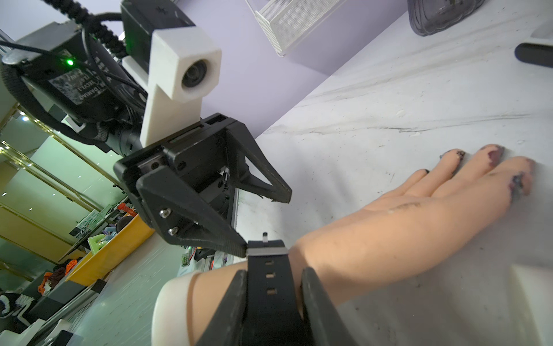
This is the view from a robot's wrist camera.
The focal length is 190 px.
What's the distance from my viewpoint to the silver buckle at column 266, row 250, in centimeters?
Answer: 10.3 centimeters
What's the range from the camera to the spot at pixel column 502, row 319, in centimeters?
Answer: 9.9 centimeters
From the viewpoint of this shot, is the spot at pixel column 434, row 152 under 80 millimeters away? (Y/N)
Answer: N
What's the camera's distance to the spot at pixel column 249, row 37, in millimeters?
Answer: 542 millimeters
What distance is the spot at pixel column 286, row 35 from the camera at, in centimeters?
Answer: 43.1 centimeters
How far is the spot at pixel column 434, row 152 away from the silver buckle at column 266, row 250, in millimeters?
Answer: 188 millimeters
